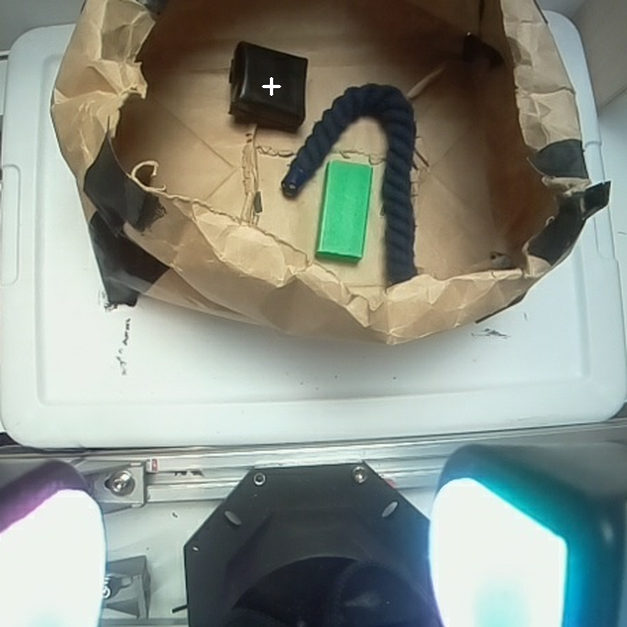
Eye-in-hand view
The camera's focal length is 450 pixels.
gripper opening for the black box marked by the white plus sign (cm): 4.8
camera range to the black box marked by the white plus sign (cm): 27.0
